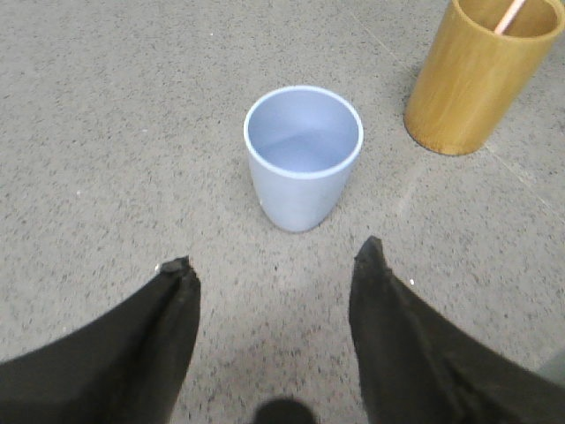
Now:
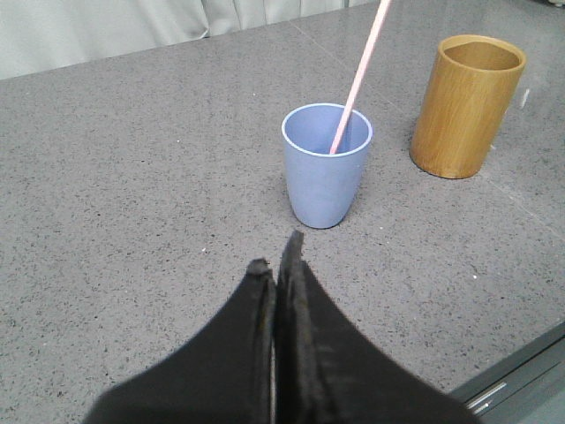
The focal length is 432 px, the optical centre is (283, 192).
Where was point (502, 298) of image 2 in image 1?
[506, 316]
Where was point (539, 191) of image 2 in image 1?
[554, 169]
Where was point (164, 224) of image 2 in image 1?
[106, 233]
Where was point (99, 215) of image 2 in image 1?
[24, 224]
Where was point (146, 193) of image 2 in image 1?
[82, 189]
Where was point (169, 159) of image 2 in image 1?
[108, 136]
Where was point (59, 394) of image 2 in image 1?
out of view
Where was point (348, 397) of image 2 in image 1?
on the gripper
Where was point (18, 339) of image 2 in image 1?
out of view
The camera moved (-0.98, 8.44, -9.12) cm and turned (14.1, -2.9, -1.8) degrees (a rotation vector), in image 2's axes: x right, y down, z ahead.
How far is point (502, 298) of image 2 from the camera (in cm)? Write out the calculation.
Match in image 1: (506, 316)
Lens distortion: small
Corrected for the turn = (506, 316) rotated by (-14.1, 2.9, 1.8) degrees = (556, 457)
Disparity in y = 457 - 298 = 159 px
Pixels from centre = 457 - 192 = 265 px
Depth = (focal length * move down - pixels from centre * move ahead) / disparity = (432 * 8.44 - 265 * (-9.12)) / 159 = (3646.08 - (-2416.8)) / 159 = 6062.88 / 159 = 38.1 cm
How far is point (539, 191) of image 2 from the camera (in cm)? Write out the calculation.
Match in image 1: (554, 169)
Lens distortion: small
Corrected for the turn = (554, 169) rotated by (-14.1, 2.9, 1.8) degrees = (590, 287)
Disparity in y = 287 - 191 = 96 px
Pixels from centre = 287 - 192 = 95 px
Depth = (focal length * move down - pixels from centre * move ahead) / disparity = (432 * 8.44 - 95 * (-9.12)) / 96 = (3646.08 - (-866.4)) / 96 = 4512.48 / 96 = 47.0 cm
